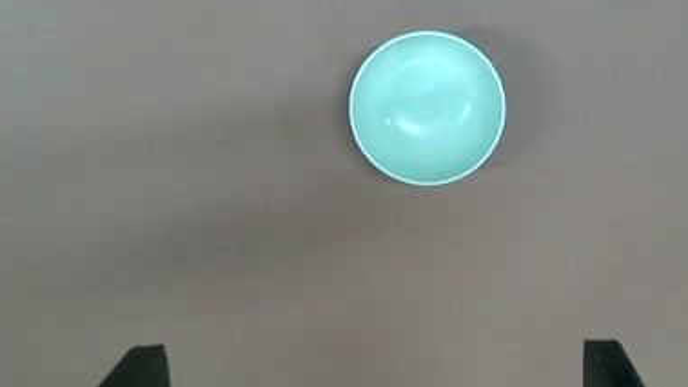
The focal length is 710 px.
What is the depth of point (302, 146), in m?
0.658
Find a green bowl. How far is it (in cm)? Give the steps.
Pixel: (429, 108)
Endpoints: (349, 109), (505, 109)
Size in the image = 505 - 349 = 156 px
True size ≈ 13.7 cm
Depth = focal length * true size / size in the image = 710 * 13.7 / 156 = 62.4 cm
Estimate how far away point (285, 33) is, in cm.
64.1
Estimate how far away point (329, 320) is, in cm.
68.3
